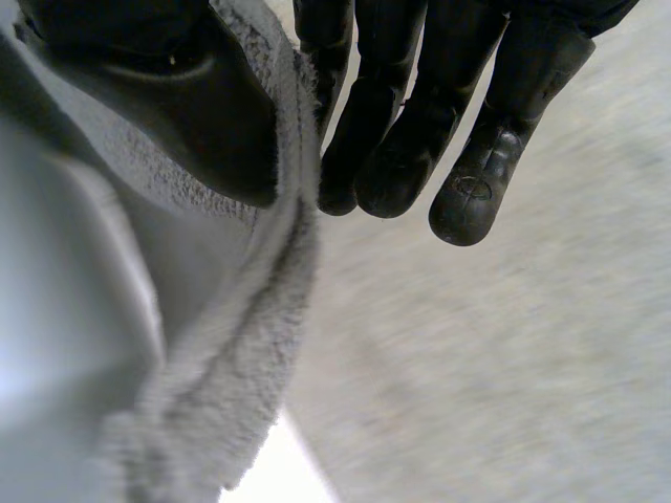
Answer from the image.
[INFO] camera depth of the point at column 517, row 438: 511 millimetres.
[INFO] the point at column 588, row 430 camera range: 491 millimetres.
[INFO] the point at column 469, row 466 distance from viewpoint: 525 millimetres.
